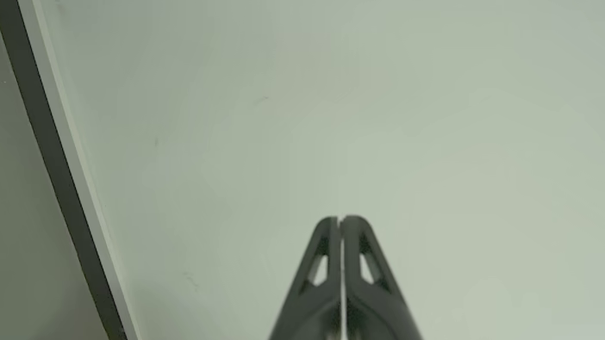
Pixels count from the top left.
Question: Pixel column 592, row 46 and pixel column 547, row 32: distance, in millimetres? Digits only.
Answer: 69

Question: Answer this for the image: pixel column 116, row 248 closer to the camera than pixel column 252, row 121?
Answer: Nope

Question: I need to know which of pixel column 92, row 163 and pixel column 592, row 46 is farther from the camera.
Answer: pixel column 92, row 163

Question: farther from camera: pixel column 287, row 126 or pixel column 480, row 339?
Answer: pixel column 480, row 339

Question: Determine whether pixel column 547, row 32 is located at a distance greater than 230 mm from the camera.
Answer: Yep

Question: Tell me how far it is between pixel column 287, row 126 and pixel column 252, row 121. I need it in millimetres. Digits only.
Answer: 55

